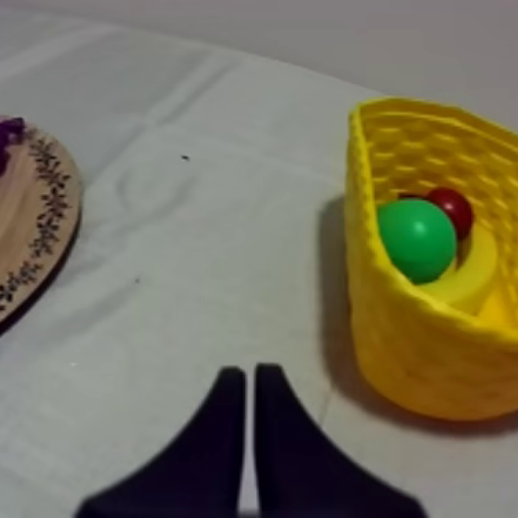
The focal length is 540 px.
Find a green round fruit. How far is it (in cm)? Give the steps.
Location: (416, 239)
Edges: (402, 198), (436, 278)
Size in the image = sqrt((436 - 402)^2 + (278 - 198)^2) = 87 px
Actual size ≈ 6.2 cm
Depth = focal length * actual size / size in the image = 540 * 6.2 / 87 = 38.5 cm
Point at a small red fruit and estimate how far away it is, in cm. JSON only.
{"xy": [451, 207], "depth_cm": 40.3}
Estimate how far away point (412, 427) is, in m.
0.31
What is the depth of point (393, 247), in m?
0.36
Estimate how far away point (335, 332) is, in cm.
35.3
